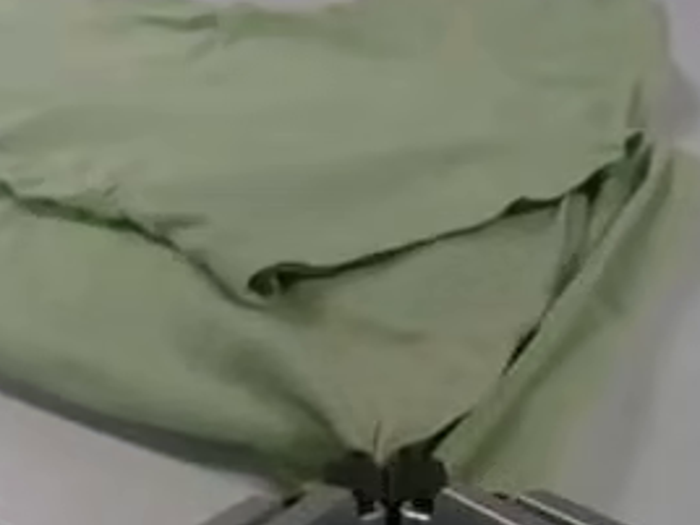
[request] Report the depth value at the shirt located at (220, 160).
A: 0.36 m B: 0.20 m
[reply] A
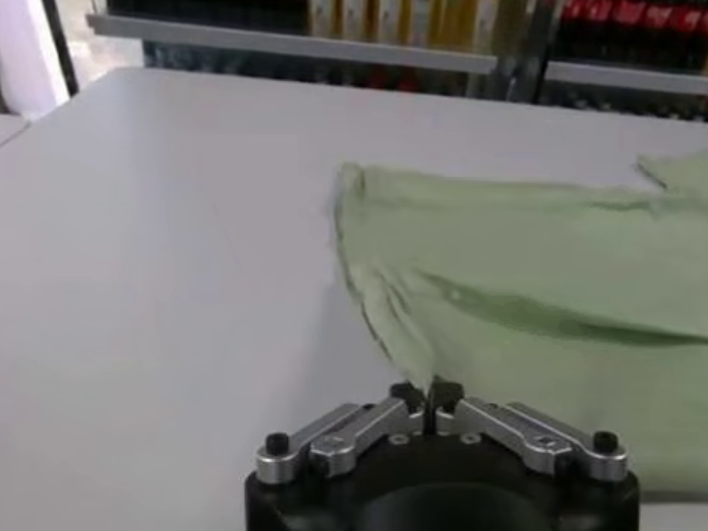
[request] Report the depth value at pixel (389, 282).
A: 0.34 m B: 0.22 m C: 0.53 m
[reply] A
